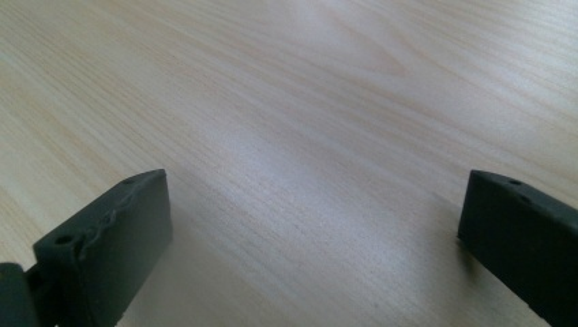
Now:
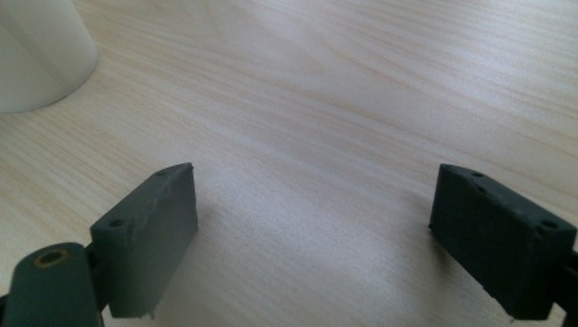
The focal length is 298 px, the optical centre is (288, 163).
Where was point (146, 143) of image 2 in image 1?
[219, 133]
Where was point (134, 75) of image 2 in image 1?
[204, 59]
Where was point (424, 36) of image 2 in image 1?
[514, 41]
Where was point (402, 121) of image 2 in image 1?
[490, 135]
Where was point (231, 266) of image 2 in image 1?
[309, 274]
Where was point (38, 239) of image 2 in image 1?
hidden
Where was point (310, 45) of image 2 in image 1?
[388, 42]
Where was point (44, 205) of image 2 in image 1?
hidden
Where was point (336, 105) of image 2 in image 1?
[417, 110]
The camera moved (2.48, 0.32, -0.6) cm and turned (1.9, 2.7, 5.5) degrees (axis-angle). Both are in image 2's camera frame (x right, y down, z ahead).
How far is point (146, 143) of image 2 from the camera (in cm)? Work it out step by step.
In image 1: (219, 133)
Lens distortion: small
Corrected for the turn = (219, 133) rotated by (-1.9, -2.7, -5.5) degrees = (202, 150)
Parallax in x = 202 - 146 = 56 px
Pixels from centre = 202 - 288 = -86 px
Depth = (focal length * move right - pixels from centre * move ahead) / parallax = (298 * 2.48 - (-86) * (-0.6)) / 56 = (739.04 - 51.6) / 56 = 687.44 / 56 = 12.3 cm
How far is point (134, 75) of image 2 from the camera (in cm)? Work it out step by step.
In image 1: (204, 59)
Lens distortion: small
Corrected for the turn = (204, 59) rotated by (-1.9, -2.7, -5.5) degrees = (180, 78)
Parallax in x = 180 - 134 = 46 px
Pixels from centre = 180 - 288 = -108 px
Depth = (focal length * move right - pixels from centre * move ahead) / parallax = (298 * 2.48 - (-108) * (-0.6)) / 46 = (739.04 - 64.8) / 46 = 674.24 / 46 = 14.7 cm
